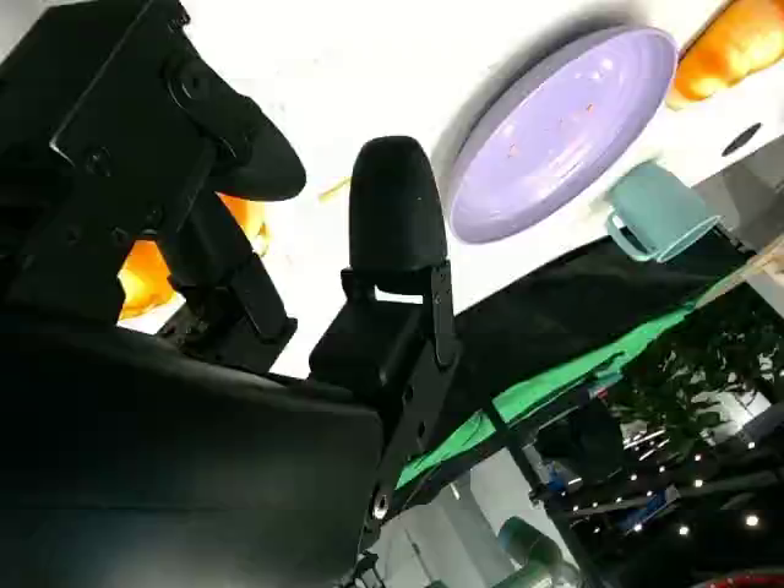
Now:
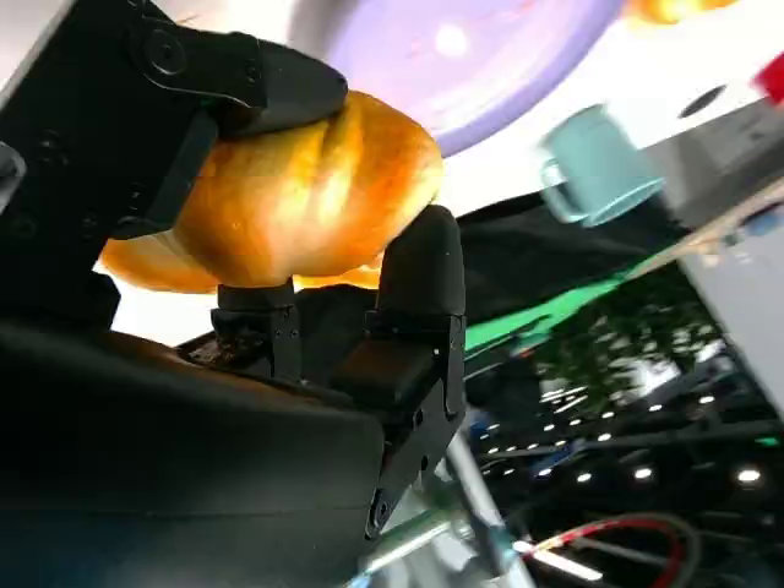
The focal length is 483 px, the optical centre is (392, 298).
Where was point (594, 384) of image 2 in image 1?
[677, 423]
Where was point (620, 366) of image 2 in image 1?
[702, 401]
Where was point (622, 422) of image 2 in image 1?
[717, 463]
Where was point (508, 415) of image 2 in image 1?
[589, 467]
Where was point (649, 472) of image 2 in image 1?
[758, 519]
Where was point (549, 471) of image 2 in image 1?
[642, 526]
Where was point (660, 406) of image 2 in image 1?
[757, 442]
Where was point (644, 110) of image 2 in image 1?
[690, 157]
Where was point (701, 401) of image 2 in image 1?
out of view
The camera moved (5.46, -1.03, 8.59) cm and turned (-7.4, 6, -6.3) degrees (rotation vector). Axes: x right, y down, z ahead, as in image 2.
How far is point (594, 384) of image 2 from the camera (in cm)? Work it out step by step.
Match in image 1: (677, 423)
Lens distortion: small
Without the rotation = (677, 423) rotated by (7.4, -6, 6.3) degrees = (595, 379)
Parallax in y = 379 - 384 = -5 px, too small to triangulate
Depth ≈ 365.7 cm
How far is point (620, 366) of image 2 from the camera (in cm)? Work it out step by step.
Match in image 1: (702, 401)
Lens distortion: small
Without the rotation = (702, 401) rotated by (7.4, -6, 6.3) degrees = (621, 361)
Parallax in y = 361 - 366 = -5 px, too small to triangulate
Depth ≈ 355.0 cm
